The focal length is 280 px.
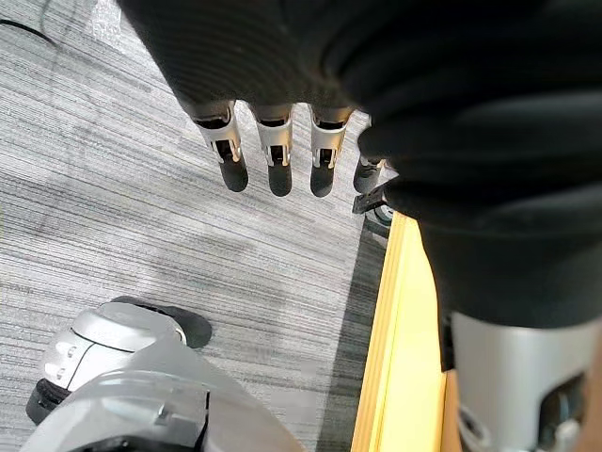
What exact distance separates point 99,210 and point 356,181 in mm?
518

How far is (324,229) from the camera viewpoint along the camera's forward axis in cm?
69.8

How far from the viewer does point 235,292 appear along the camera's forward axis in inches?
22.82

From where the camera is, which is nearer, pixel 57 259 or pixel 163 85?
pixel 57 259

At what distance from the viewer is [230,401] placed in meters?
0.113

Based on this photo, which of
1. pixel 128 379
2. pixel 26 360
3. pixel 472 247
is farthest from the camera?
pixel 26 360

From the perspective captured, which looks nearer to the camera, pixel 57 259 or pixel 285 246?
pixel 57 259

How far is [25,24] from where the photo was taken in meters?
0.481

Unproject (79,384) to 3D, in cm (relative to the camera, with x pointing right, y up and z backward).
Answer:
(-17.1, -11.2, -21.0)

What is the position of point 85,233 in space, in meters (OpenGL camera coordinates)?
(-0.381, 0.003, -0.483)

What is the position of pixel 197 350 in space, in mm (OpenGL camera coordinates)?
(-211, -218, -534)

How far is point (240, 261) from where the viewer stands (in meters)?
0.593

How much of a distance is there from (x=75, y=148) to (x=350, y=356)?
2.299 feet

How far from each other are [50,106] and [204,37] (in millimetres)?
626

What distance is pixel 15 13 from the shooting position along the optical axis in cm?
47.5

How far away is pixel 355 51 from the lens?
5.2 cm

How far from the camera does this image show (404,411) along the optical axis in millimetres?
486

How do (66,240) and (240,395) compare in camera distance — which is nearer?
(240,395)

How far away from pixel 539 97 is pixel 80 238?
60.7cm

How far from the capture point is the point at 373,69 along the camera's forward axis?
0.051 metres

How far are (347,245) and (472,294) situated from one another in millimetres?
678

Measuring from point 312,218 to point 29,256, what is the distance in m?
0.518

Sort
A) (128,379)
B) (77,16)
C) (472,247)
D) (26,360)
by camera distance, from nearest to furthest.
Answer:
1. (472,247)
2. (128,379)
3. (26,360)
4. (77,16)
